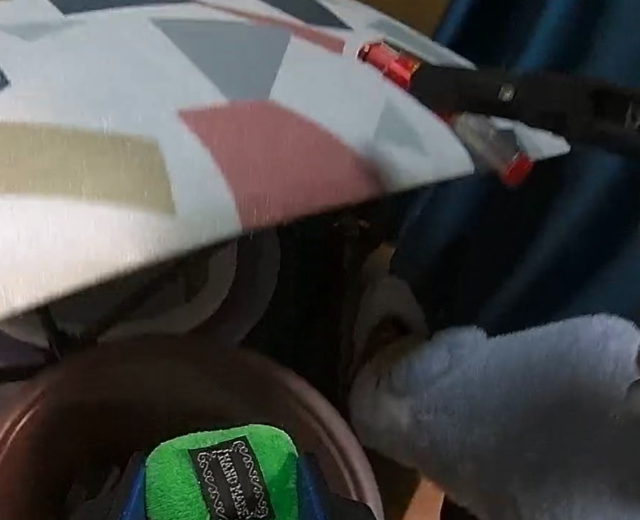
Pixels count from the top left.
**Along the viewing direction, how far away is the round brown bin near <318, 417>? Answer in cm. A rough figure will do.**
Approximately 28 centimeters.

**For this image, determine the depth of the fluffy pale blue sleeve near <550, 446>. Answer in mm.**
Approximately 305 millimeters.

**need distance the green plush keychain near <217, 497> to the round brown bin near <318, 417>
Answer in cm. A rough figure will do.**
Approximately 19 centimeters.

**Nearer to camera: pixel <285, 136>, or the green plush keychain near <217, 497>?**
The green plush keychain near <217, 497>.

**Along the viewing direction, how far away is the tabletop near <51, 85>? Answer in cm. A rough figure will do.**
Approximately 17 centimeters.

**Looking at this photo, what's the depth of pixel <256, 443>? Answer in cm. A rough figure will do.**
Approximately 11 centimeters.

